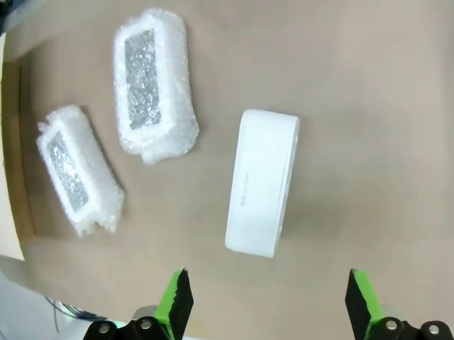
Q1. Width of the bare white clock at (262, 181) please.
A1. Somewhere near 1.9in.

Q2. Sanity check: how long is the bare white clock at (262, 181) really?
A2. I'd guess 5.1in.

